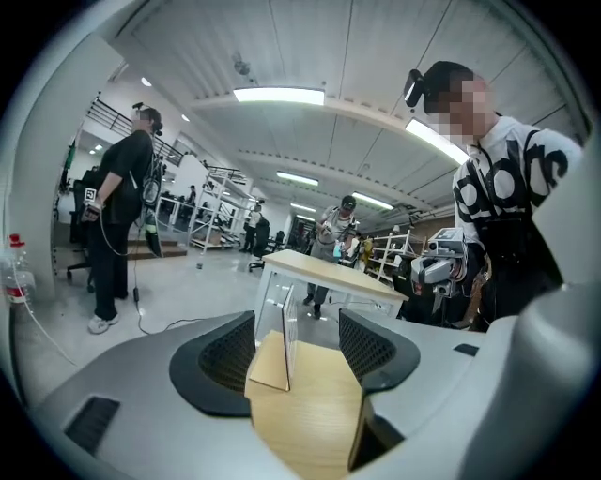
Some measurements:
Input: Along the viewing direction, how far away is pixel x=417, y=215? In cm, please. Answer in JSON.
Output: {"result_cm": 334.7}
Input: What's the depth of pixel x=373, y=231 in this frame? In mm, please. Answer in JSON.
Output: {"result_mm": 5298}
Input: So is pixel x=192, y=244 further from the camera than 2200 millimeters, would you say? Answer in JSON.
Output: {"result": true}
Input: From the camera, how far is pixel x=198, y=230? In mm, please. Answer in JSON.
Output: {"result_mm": 3236}
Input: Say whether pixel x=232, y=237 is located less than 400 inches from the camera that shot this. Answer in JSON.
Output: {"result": true}
